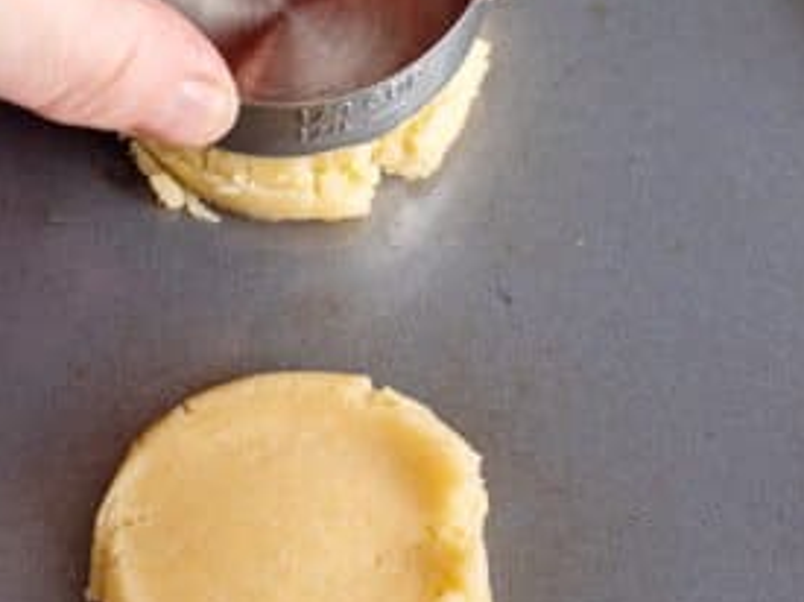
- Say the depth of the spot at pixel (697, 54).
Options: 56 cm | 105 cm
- 56 cm
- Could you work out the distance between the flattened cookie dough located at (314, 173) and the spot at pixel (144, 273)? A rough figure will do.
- 3 cm.
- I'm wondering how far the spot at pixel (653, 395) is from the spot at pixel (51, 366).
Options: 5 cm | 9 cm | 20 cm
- 9 cm
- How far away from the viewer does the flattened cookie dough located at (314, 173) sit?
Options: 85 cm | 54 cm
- 54 cm
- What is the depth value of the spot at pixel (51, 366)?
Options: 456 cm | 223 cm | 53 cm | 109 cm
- 53 cm
